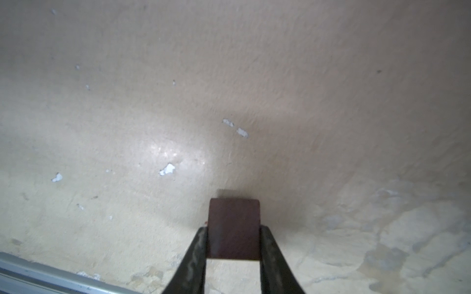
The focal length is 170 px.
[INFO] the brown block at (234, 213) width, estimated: 1.1 inches
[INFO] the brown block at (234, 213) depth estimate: 3.7 inches
